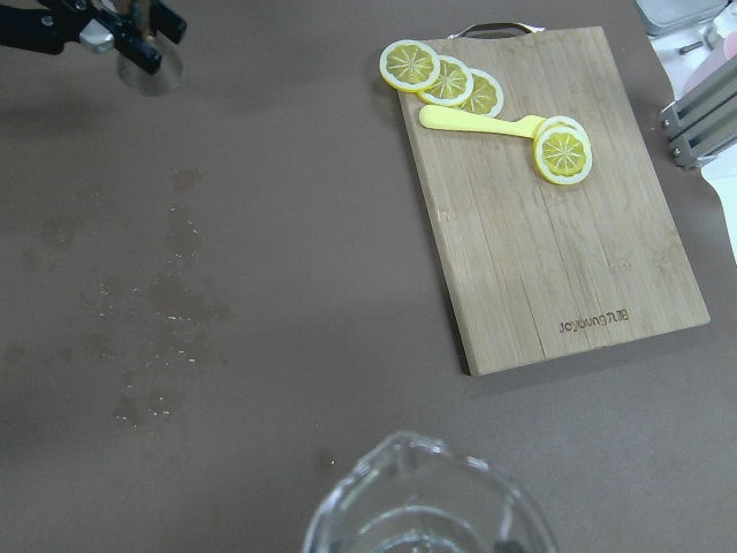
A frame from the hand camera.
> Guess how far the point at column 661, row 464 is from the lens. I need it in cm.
47.0 cm
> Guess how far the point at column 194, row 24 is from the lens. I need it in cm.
51.2 cm
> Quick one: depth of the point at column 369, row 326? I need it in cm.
46.0 cm
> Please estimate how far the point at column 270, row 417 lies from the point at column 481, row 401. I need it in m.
0.179 m
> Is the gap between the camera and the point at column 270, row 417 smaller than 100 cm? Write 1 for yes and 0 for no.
1
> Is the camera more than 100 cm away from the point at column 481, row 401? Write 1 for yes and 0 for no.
0
